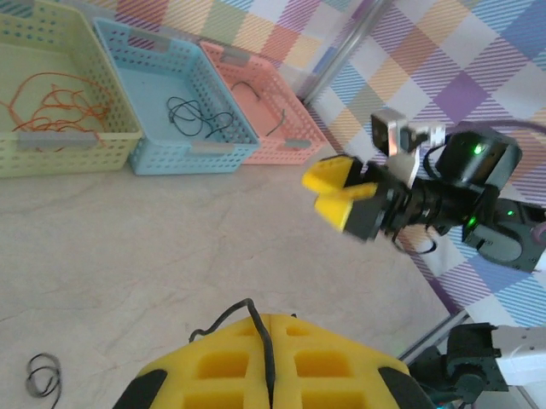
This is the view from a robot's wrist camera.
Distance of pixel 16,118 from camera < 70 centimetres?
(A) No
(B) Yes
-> (B) Yes
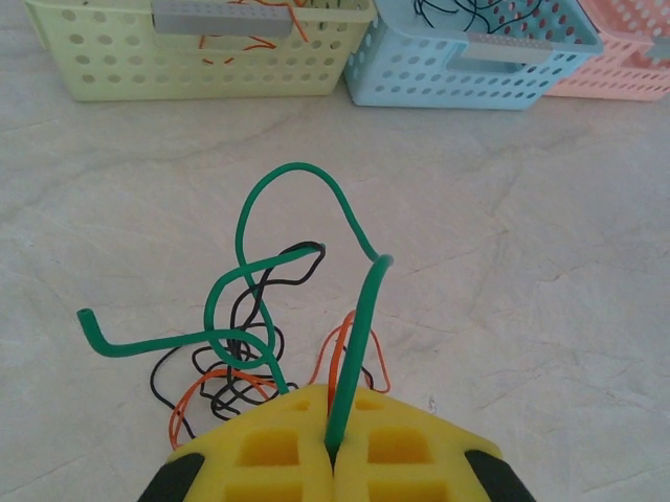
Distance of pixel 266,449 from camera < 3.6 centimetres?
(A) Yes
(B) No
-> (B) No
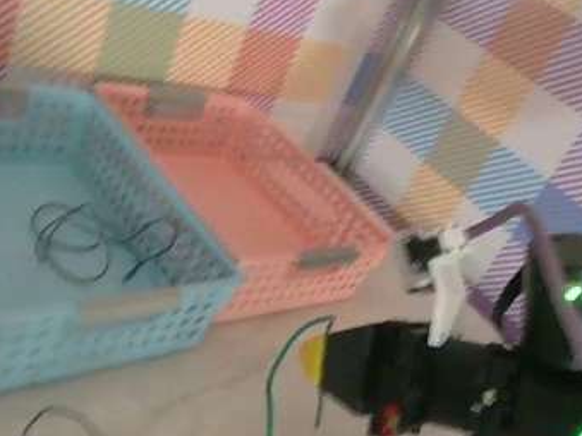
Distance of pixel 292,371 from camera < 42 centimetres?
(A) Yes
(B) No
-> (B) No
